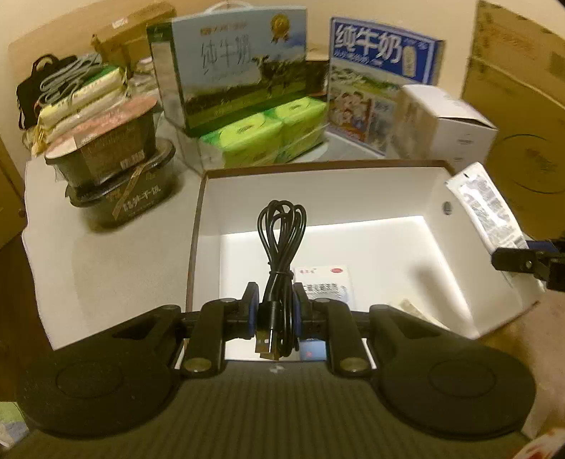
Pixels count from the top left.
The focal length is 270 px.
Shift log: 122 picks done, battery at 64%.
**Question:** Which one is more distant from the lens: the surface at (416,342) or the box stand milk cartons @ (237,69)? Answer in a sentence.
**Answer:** Ranking the surface at (416,342) and the box stand milk cartons @ (237,69) by depth, the farther comes out as the box stand milk cartons @ (237,69).

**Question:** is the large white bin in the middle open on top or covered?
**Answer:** It's open on top, so you can see inside it.

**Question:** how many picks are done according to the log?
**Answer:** The log says 122 picks are done.

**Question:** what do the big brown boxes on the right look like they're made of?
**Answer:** Brown cardboard

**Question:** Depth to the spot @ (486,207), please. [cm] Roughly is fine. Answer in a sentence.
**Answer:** The camera is separated from the spot @ (486,207) by 18 cm.

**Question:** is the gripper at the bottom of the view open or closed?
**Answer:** It's closed, or nearly so, with the fingers pinched together on a black cable.

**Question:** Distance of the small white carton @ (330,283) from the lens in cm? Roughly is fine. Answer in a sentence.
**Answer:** The small white carton @ (330,283) lies at roughly 29 cm from the camera.

